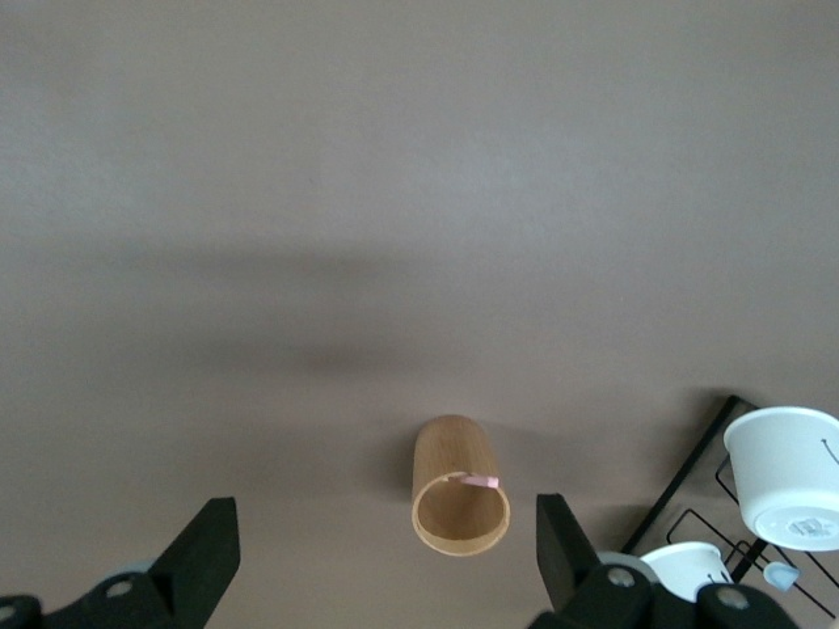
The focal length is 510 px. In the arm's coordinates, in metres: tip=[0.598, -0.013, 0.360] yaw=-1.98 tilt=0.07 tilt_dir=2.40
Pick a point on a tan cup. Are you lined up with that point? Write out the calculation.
Tan cup: at (462, 518)
Going straight down, the gripper lands at: (416, 311)
Offset right in the picture ≈ 0.041 m
Offset up in the picture ≈ -0.186 m
Picture right, in the arm's axes = (cos(yaw), sin(yaw)) = (cos(-1.98), sin(-1.98)) = (-0.398, -0.917)
Picture up, in the arm's axes = (-sin(yaw), cos(yaw)) = (0.917, -0.398)
Move = offset right × picture right + offset up × picture up = 0.041 × (-0.398, -0.917) + (-0.186) × (0.917, -0.398) = (-0.187, 0.036) m
Goal = tip + move = (0.598, -0.013) + (-0.187, 0.036) = (0.411, 0.023) m
Distance to move = √((-0.187)² + 0.036²) = 0.190 m
Lined up (within 0.02 m)? 0.190 ≥ 0.02, so no
